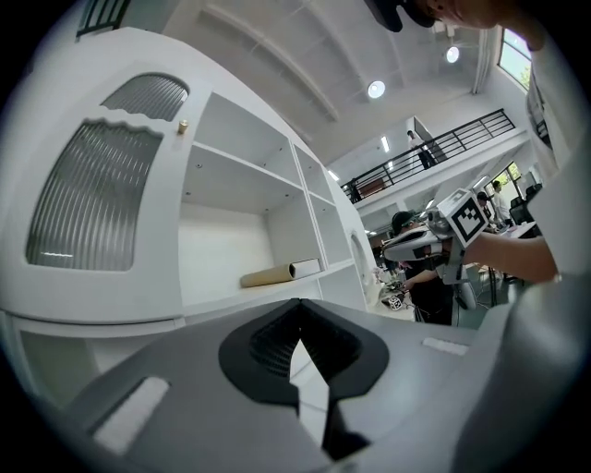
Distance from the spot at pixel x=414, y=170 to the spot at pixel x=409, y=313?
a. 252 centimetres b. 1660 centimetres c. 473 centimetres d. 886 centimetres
c. 473 centimetres
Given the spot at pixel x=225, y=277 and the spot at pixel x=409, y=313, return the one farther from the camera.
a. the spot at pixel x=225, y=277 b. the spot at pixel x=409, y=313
b. the spot at pixel x=409, y=313
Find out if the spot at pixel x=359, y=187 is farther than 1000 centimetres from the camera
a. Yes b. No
b. No
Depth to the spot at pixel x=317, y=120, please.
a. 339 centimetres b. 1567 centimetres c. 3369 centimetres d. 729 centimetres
a. 339 centimetres
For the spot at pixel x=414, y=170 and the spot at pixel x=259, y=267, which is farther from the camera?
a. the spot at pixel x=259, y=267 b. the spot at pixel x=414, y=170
b. the spot at pixel x=414, y=170
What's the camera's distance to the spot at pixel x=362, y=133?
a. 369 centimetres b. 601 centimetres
a. 369 centimetres
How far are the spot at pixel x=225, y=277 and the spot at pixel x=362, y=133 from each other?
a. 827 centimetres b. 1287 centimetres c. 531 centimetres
c. 531 centimetres
